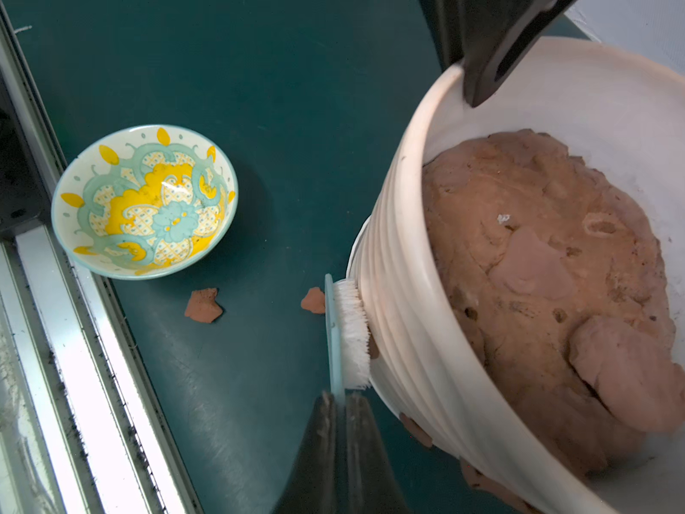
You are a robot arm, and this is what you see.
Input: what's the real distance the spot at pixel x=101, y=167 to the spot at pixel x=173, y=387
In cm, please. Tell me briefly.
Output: About 17.9 centimetres, straight-line.
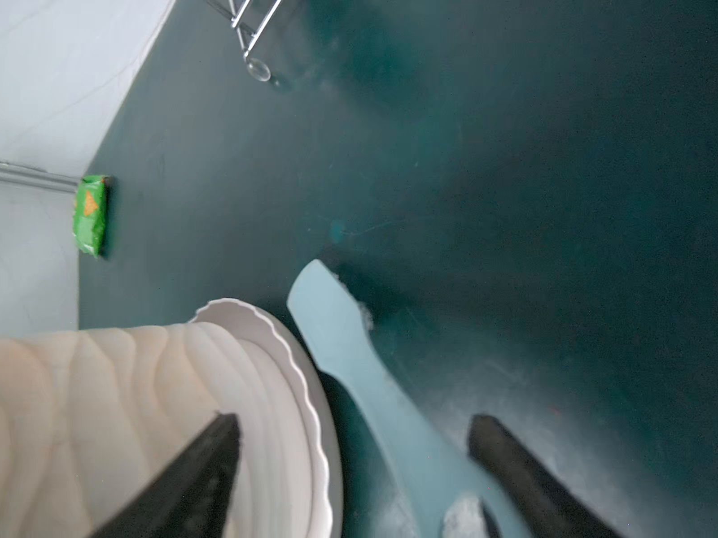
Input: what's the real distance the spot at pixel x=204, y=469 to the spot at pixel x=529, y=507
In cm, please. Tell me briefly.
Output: About 8.1 centimetres, straight-line.
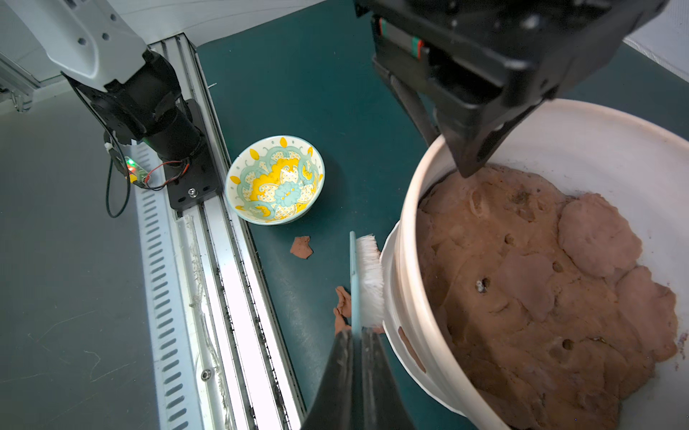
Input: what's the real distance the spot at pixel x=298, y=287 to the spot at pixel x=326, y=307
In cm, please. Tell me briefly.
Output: About 4.2 centimetres, straight-line.
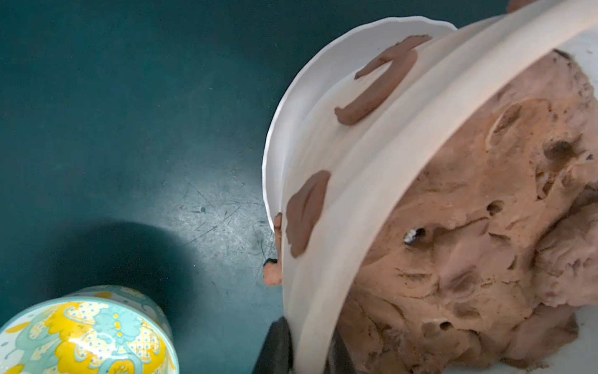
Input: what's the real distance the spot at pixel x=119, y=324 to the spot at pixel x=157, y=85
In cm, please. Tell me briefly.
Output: About 19.9 centimetres, straight-line.
